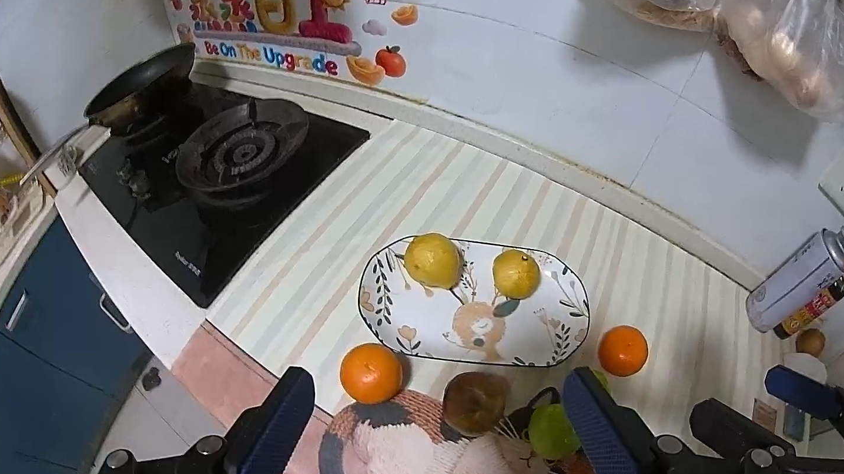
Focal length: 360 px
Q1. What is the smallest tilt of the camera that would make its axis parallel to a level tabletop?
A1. 53°

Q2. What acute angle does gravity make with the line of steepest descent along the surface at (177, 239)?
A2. 90°

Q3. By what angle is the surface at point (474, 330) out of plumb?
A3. 86°

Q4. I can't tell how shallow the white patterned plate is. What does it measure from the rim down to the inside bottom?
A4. 19 mm

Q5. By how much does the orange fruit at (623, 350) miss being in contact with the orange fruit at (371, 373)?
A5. 234 mm

